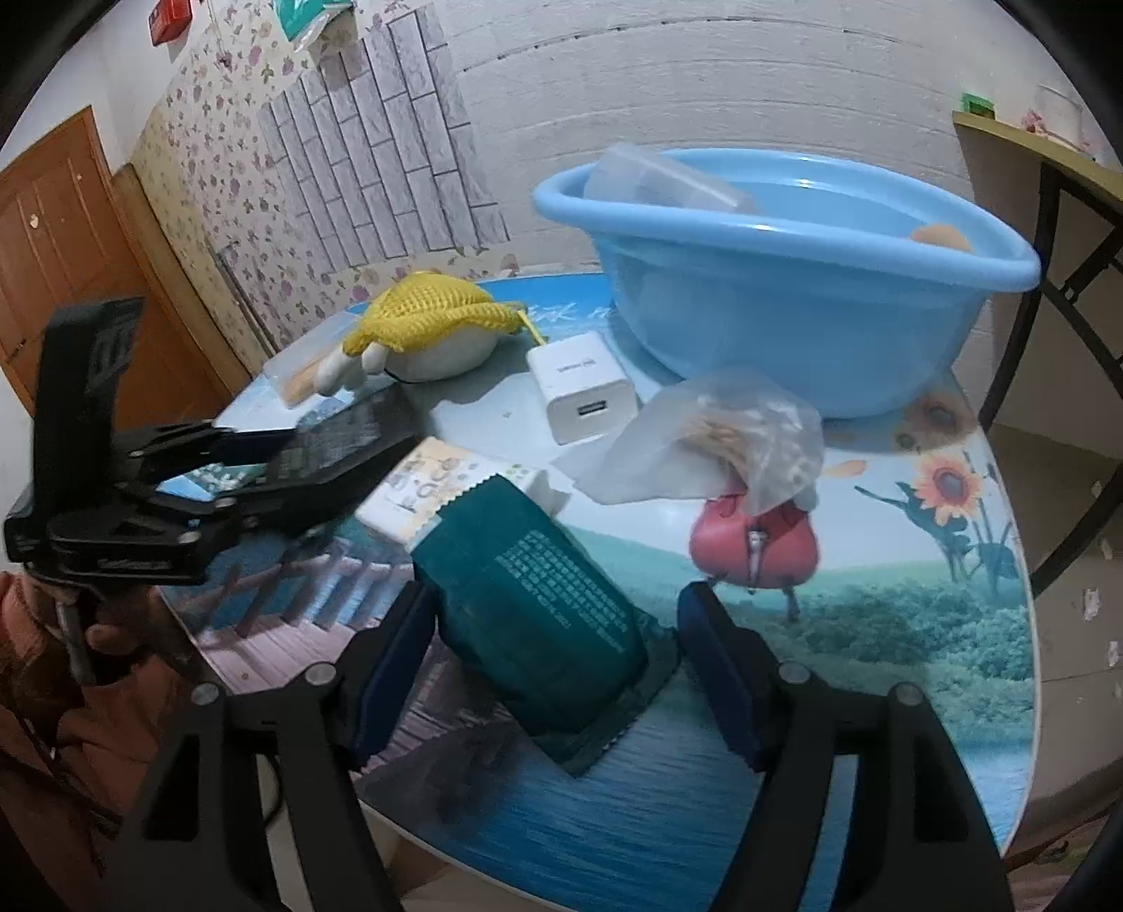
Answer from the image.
Q: If a robot cleared objects in order of distance from the camera, farthest first, would the white charger be cleared before the dark green pouch?
A: yes
Q: Sweeping your gaze from the left side of the picture, which of the red coin purse or the white charger would you notice later?
A: the red coin purse
Q: Suppose a depth sensor's output is colored so far things are bright and near things are dark. Which of the white charger or the dark green pouch shows up darker?
A: the dark green pouch
Q: If you packed items into a bag while scanning the picture left to right, would the dark green pouch go in after the red coin purse?
A: no
